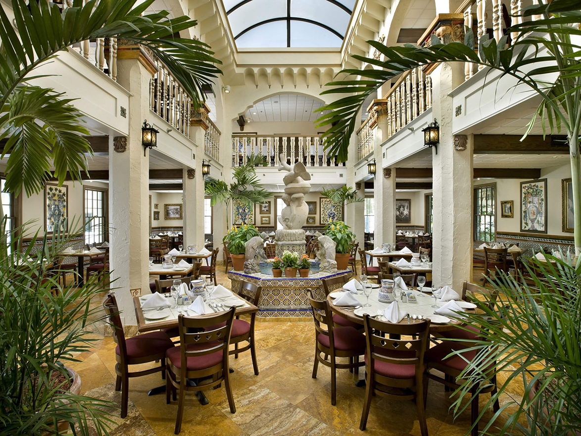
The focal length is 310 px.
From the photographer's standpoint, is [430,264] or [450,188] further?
[430,264]

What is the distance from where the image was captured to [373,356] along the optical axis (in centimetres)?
226

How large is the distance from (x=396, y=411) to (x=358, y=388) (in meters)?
0.43

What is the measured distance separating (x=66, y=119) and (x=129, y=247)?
7.64 feet

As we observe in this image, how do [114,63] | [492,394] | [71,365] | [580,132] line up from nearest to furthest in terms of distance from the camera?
[492,394] → [71,365] → [114,63] → [580,132]

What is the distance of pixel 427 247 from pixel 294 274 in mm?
7031

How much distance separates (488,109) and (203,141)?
572 centimetres

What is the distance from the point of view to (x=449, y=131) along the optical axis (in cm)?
423

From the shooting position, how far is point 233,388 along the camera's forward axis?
2831 mm

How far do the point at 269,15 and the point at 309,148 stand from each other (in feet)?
13.3

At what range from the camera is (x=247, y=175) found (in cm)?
865

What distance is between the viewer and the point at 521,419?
2.33 metres

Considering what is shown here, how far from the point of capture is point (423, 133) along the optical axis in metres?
4.94

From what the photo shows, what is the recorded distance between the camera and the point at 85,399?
3.55 feet

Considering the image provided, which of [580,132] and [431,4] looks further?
[431,4]

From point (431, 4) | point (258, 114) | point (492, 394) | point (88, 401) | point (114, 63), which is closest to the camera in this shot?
point (88, 401)

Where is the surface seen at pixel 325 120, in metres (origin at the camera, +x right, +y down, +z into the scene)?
(0.20, -0.55, 1.76)

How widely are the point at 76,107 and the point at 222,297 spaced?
2.37 m

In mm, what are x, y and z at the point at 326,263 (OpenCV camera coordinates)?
(625, 782, 5370)

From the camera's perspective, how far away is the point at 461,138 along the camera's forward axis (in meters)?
4.13

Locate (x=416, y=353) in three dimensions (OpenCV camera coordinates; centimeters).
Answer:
(89, 95, 220)

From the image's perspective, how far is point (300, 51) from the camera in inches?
377

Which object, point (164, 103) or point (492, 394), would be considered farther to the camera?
point (164, 103)
